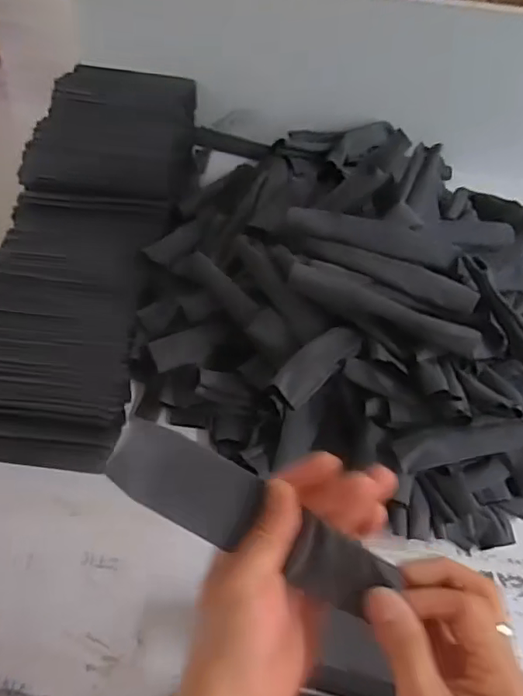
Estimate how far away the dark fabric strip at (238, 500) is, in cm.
31.3
